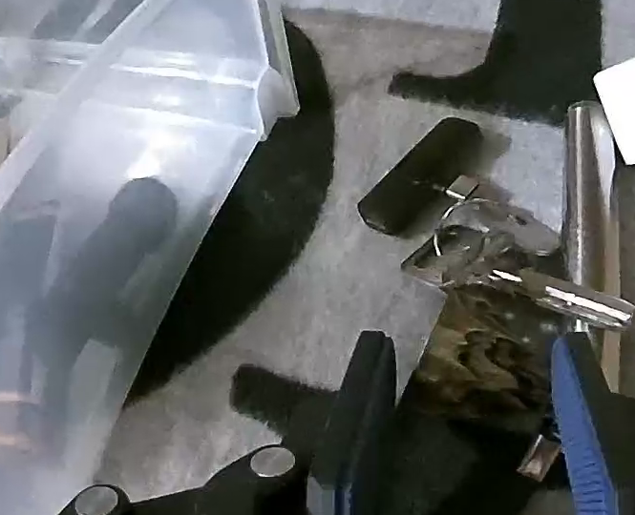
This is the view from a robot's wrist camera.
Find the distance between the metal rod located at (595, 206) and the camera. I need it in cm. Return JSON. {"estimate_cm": 15.1}
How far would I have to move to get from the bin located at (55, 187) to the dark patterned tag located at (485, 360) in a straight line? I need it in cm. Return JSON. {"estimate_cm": 9.8}
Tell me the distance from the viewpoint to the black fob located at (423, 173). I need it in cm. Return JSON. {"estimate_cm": 16.8}
